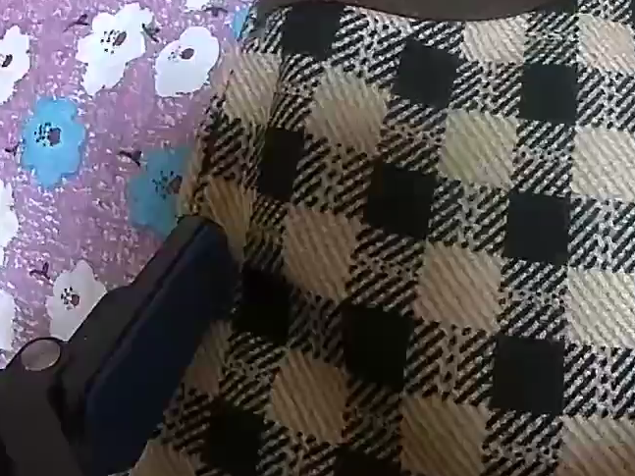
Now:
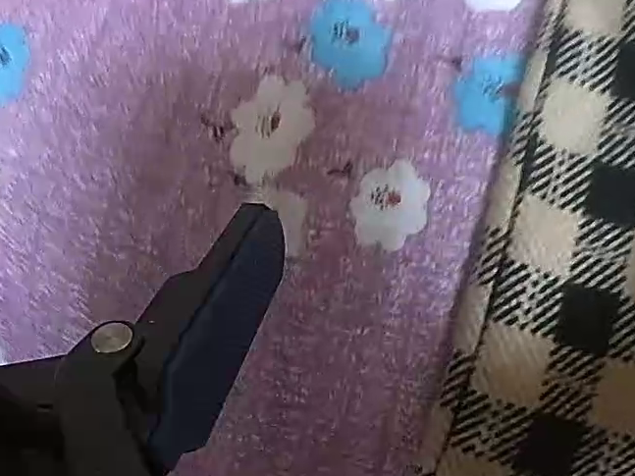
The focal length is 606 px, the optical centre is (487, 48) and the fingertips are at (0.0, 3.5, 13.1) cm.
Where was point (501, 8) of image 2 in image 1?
[186, 91]
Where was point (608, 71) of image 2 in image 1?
[257, 164]
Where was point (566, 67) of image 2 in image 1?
[223, 163]
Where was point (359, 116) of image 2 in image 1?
[54, 217]
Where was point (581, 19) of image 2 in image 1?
[240, 103]
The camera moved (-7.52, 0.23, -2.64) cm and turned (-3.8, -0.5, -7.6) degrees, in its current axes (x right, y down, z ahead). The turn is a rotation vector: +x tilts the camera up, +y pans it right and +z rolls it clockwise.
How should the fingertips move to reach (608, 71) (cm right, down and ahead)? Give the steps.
In image 1: (257, 164)
Lens distortion: large, but it mostly cancels out here
With the camera's turn undone = (257, 164) rotated by (3.8, 0.5, 7.6) degrees = (254, 92)
Shift in x = 254 - 608 = -354 px
Pixels from centre = 254 - 487 = -233 px
Depth = (focal length × move right - pixels from centre × move ahead) / shift = (606 × (-7.52) - (-233) × (-2.64)) / (-354) = (-4557.12 - 615.12) / (-354) = -5172.24 / (-354) = 14.6 cm
Right of the camera = (x - centre x) × depth / focal length = (608 - 487) × 14.6 / 606 = 2.9 cm
Down from the camera = (y - centre y) × depth / focal length = (71 - 48) × 14.6 / 606 = 0.6 cm
From the fingertips = (right, down, depth) - fingertips = (2.9, 0.6, 14.6) - (0.0, 3.5, 13.1) = (2.9, -2.9, 1.5) cm
Between the fingers? no
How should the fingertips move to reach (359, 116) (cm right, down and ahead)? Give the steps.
In image 1: (54, 217)
Lens distortion: too large to triangulate
Depth by eye ≈ 14.1 cm
Right of the camera = (x - centre x) × depth / focal length = (359 - 487) × 14.1 / 606 = -3.0 cm
Down from the camera = (y - centre y) × depth / focal length = (116 - 48) × 14.1 / 606 = 1.6 cm
From the fingertips = (right, down, depth) - fingertips = (-3.0, 1.6, 14.1) - (0.0, 3.5, 13.1) = (-3.0, -1.9, 1.0) cm
Between the fingers? no
